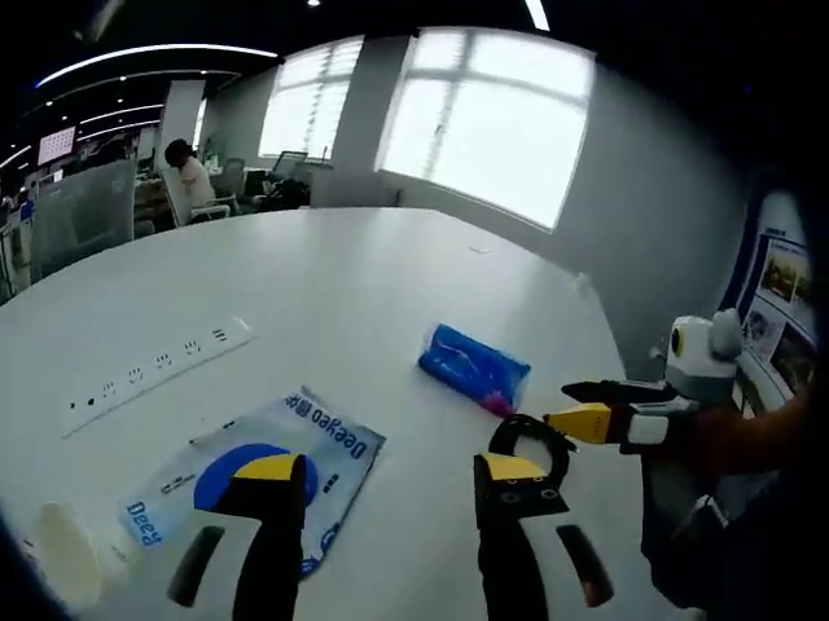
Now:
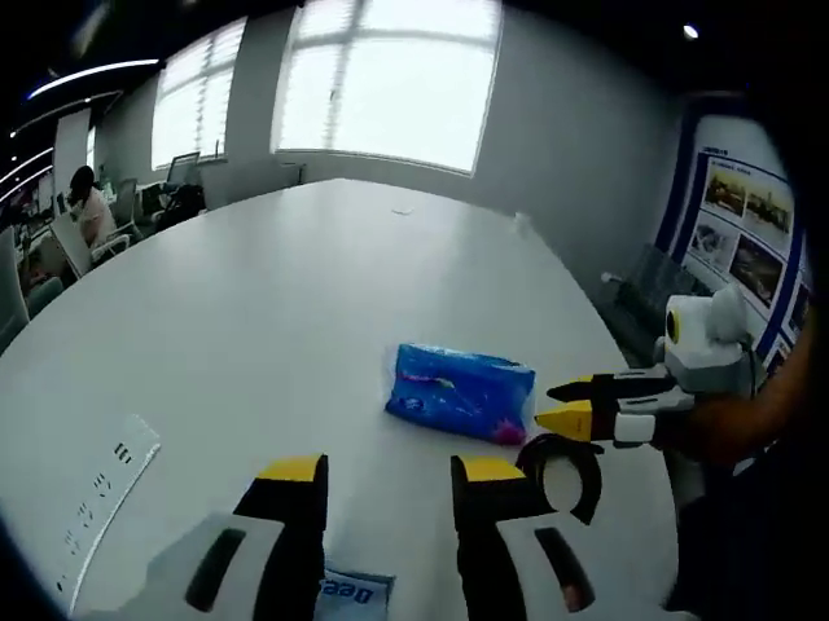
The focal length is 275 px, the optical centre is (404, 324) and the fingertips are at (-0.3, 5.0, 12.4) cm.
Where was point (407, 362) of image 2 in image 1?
[441, 335]
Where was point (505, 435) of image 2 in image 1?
[495, 402]
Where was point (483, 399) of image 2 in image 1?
[488, 374]
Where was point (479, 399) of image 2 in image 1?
[485, 372]
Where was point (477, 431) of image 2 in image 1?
[476, 394]
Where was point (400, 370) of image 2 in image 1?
[435, 339]
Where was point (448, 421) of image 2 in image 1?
[458, 381]
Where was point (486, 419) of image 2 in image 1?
[485, 387]
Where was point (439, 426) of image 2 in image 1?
[450, 383]
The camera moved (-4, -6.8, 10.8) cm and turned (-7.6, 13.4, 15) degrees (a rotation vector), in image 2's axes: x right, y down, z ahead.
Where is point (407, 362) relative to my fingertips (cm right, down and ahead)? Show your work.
Match in image 1: (441, 335)
Lens distortion: small
Corrected for the turn = (441, 335) rotated by (7.6, -13.4, -15) degrees = (374, 297)
Parallax in y = 297 - 362 = -65 px
Pixels from centre = 297 - 324 = -27 px
Depth = (focal length * move down - pixels from centre * move ahead) / parallax = (275 * (-6.8) - (-27) * 10.8) / (-65) = (-1870 - (-291.6)) / (-65) = -1578.4 / (-65) = 24.3 cm
Right of the camera = (x - centre x) * depth / focal length = (407 - 404) * 24.3 / 275 = 0.3 cm
Down from the camera = (y - centre y) * depth / focal length = (362 - 324) * 24.3 / 275 = 3.4 cm
From the fingertips = (right, down, depth) - fingertips = (0.3, 3.4, 24.3) - (-0.3, 5.0, 12.4) = (0.6, -1.6, 11.9) cm
Between the fingers? no
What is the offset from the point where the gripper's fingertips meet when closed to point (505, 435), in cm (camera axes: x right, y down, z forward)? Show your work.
Match in image 1: (495, 402)
Lens distortion: too large to triangulate
Depth by eye: about 21.9 cm
Right of the camera: about 9.0 cm
Down from the camera: about 9.9 cm
From the fingertips = (right, down, depth) - fingertips = (9.0, 9.9, 21.9) - (-0.3, 5.0, 12.4) = (9.3, 4.9, 9.5) cm
Between the fingers? no
